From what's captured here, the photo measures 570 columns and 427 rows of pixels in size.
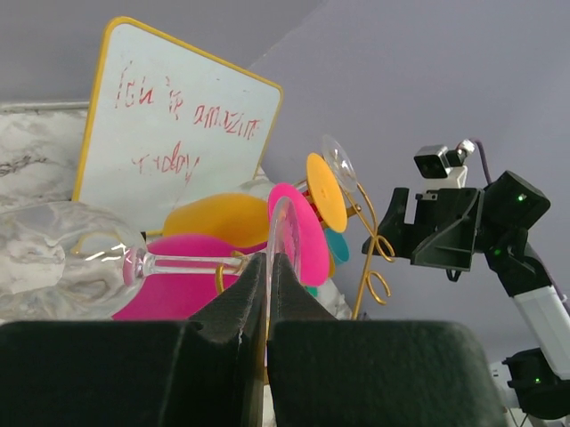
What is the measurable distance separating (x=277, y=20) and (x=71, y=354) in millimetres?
850

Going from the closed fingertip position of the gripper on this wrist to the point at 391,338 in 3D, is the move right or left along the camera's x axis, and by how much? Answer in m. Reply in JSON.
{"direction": "right", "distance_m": 0.016}

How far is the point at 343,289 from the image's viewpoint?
3.400 ft

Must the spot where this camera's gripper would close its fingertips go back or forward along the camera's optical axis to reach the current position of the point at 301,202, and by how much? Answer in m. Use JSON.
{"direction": "forward", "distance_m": 0.117}

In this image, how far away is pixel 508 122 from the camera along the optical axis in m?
0.74

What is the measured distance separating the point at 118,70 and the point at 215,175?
0.24 meters

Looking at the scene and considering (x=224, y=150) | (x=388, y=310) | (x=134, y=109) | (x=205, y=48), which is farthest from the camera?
(x=388, y=310)

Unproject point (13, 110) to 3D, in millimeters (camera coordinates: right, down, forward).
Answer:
(-387, -151, 486)

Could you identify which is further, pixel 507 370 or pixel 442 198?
pixel 507 370

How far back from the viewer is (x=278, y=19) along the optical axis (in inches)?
29.73

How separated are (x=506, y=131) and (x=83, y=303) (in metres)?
0.85

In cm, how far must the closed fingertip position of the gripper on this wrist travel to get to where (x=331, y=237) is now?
60.7

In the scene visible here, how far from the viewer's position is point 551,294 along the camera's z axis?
482mm

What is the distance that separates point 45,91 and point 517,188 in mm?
685

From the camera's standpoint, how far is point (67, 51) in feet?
1.52

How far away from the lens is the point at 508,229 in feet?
1.57

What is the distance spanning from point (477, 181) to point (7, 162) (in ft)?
2.79

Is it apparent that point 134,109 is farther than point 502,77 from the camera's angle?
No

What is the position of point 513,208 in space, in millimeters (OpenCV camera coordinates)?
(305, -13, 467)

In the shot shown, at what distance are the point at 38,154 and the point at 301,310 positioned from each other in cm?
54.3

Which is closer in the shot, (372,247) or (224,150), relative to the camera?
(372,247)

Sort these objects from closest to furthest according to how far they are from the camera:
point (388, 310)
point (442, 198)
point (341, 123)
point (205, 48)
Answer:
point (442, 198), point (205, 48), point (341, 123), point (388, 310)

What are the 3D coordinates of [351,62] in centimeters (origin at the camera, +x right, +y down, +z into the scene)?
(15.0, -36.8, 82.3)

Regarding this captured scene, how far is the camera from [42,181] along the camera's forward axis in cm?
47.0

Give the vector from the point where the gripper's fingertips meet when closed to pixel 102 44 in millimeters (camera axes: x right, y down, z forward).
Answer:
(-188, -202, 215)

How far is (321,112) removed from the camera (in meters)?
0.89

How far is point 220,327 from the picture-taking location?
7.3 cm
